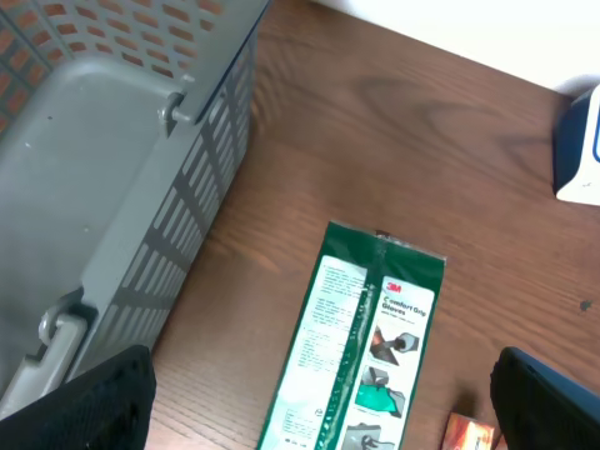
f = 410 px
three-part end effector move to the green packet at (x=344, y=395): Right: 2 centimetres / down: 26 centimetres / forward: 22 centimetres
